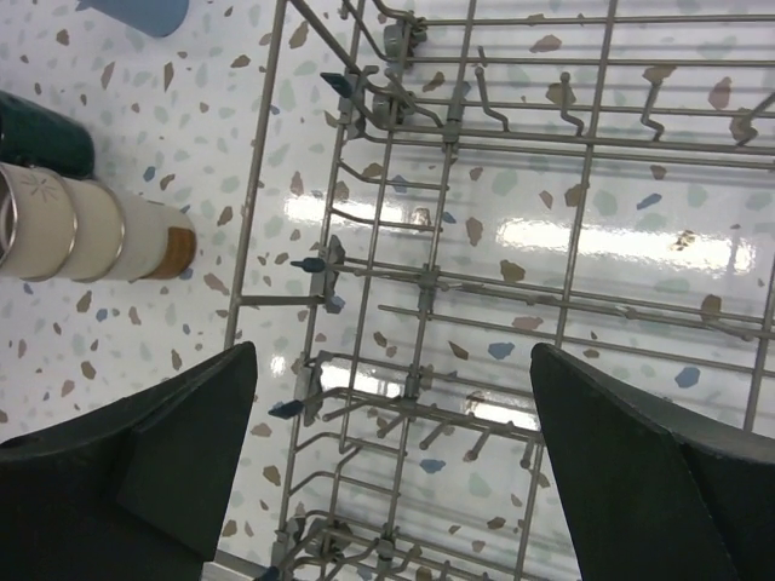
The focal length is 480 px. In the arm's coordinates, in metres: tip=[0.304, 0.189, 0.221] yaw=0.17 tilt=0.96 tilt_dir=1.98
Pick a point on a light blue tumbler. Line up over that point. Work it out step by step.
Light blue tumbler: at (160, 24)
Where the gripper would land: (487, 335)
Offset right in the picture ≈ -0.281 m
Offset up in the picture ≈ 0.272 m
Picture right, in the arm's axes = (cos(yaw), sin(yaw)) = (cos(0.17), sin(0.17)) = (0.986, 0.169)
Picture up, in the arm's axes = (-sin(yaw), cos(yaw)) = (-0.169, 0.986)
Move = offset right * picture right + offset up * picture up = -0.281 * (0.986, 0.169) + 0.272 * (-0.169, 0.986) = (-0.323, 0.221) m
Goal = tip + move = (0.304, 0.189) + (-0.323, 0.221) = (-0.019, 0.410) m
Length of the move = sqrt((-0.323)^2 + 0.221^2) = 0.391 m
Lined up before the move (within 0.02 m)? 0.391 >= 0.02, so no
